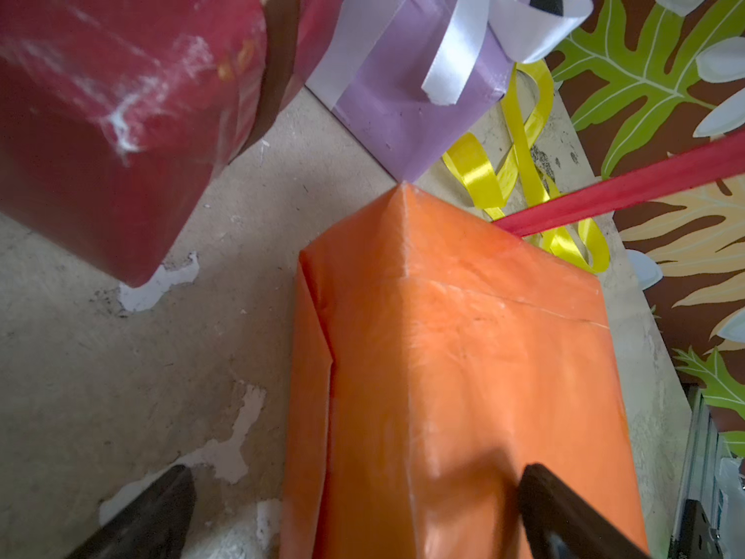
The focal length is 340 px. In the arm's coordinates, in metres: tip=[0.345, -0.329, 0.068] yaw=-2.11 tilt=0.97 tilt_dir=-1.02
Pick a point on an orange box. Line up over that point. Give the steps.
Orange box: pixel (454, 362)
Where the gripper would land: (361, 485)
Error right in the picture ≈ 0.019 m
Error up in the picture ≈ 0.031 m
Picture right, in the arm's axes = (cos(yaw), sin(yaw)) = (cos(-2.11), sin(-2.11)) = (-0.513, -0.858)
Picture up, in the arm's axes = (-sin(yaw), cos(yaw)) = (0.858, -0.513)
Move = error right × picture right + error up × picture up = 0.019 × (-0.513, -0.858) + 0.031 × (0.858, -0.513) = (0.017, -0.032) m
Target = tip + move = (0.345, -0.329) + (0.017, -0.032) = (0.362, -0.361) m
Distance to move = √(0.017² + (-0.032)²) = 0.036 m
Lined up to begin with (within 0.02 m)? 0.036 ≥ 0.02, so no
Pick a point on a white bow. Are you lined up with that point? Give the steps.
White bow: pixel (454, 46)
Where the gripper would land: (361, 485)
Error right in the picture ≈ 0.030 m
Error up in the picture ≈ 0.158 m
Picture right, in the arm's axes = (cos(yaw), sin(yaw)) = (cos(-2.11), sin(-2.11)) = (-0.513, -0.858)
Picture up, in the arm's axes = (-sin(yaw), cos(yaw)) = (0.858, -0.513)
Move = error right × picture right + error up × picture up = 0.030 × (-0.513, -0.858) + 0.158 × (0.858, -0.513) = (0.120, -0.107) m
Target = tip + move = (0.345, -0.329) + (0.120, -0.107) = (0.465, -0.436) m
Distance to move = √(0.120² + (-0.107)²) = 0.161 m
Lined up (within 0.02 m)? 0.161 ≥ 0.02, so no
